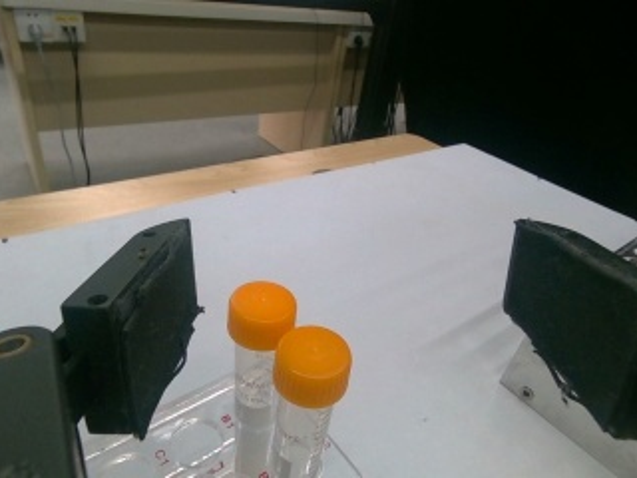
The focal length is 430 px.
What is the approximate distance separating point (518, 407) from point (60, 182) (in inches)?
70.59

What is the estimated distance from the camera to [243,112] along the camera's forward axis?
5.482ft

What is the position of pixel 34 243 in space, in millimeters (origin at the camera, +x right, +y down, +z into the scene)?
(-217, 4, 321)

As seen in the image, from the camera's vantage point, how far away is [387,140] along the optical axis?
697 millimetres

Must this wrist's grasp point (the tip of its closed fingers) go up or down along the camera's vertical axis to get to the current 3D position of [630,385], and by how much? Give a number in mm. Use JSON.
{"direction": "down", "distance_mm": 19}

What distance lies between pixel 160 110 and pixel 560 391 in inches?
59.93

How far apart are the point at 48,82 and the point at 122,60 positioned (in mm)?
227

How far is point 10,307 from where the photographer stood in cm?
26.4

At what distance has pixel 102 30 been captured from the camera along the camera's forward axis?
127.4 cm

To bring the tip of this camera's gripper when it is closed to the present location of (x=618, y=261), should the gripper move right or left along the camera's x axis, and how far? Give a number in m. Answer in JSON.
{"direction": "right", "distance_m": 0.050}

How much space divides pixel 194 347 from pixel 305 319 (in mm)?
76

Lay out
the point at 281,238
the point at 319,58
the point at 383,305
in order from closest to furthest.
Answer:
the point at 383,305, the point at 281,238, the point at 319,58

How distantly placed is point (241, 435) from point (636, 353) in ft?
0.396

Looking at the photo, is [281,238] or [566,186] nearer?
[281,238]

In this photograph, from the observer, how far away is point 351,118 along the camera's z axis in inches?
75.01

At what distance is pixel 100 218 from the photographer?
39.4 cm

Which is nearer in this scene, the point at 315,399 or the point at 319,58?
the point at 315,399

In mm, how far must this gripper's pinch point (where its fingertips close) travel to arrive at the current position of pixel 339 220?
306

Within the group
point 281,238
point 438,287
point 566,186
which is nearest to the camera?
point 438,287

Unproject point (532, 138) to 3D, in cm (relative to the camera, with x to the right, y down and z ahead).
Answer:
(57.2, -26.9, 116.9)

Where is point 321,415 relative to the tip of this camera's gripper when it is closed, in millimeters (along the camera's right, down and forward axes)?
(-6, 41, 4)

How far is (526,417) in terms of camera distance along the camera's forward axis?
0.256m

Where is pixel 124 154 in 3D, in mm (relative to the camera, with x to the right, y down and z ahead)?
(-924, -403, 2019)

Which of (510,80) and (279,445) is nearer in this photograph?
(279,445)

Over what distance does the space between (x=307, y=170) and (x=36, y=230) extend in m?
0.308

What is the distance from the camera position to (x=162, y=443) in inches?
8.18

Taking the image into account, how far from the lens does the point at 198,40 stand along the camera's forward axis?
4.725ft
